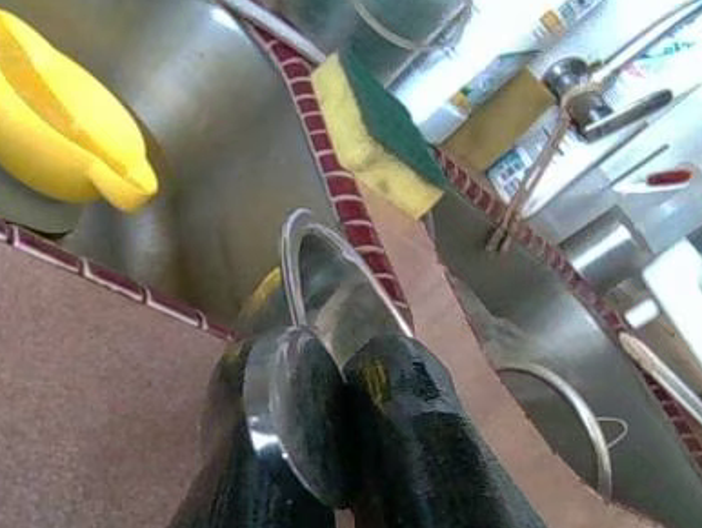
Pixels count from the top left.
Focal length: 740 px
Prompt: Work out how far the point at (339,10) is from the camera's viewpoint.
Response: About 487 mm.

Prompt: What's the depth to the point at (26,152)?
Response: It's roughly 396 mm from the lens.

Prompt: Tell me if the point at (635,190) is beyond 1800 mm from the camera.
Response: no

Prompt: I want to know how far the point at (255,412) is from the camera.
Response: Close to 75 mm.

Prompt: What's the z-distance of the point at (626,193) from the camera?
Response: I'd estimate 779 mm.

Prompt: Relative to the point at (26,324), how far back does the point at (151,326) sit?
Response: 35 mm.

